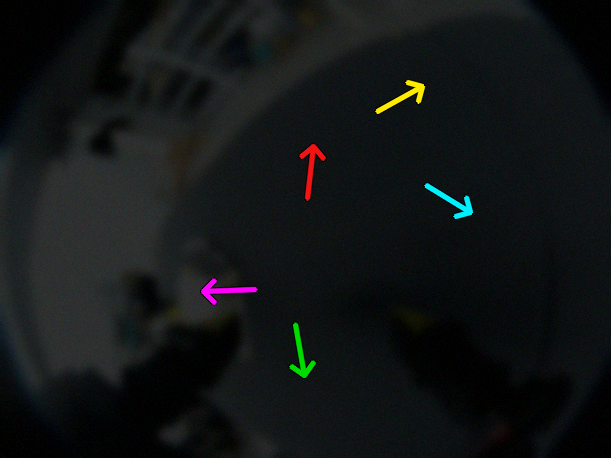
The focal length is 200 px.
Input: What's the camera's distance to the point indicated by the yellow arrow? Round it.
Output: 6 in
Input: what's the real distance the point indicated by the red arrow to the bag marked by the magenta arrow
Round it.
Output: 11 in
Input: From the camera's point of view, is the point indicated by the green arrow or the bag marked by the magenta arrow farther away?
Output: The bag marked by the magenta arrow
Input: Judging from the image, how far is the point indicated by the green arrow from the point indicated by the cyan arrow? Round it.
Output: 10 in
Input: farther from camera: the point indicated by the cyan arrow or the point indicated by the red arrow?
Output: The point indicated by the red arrow
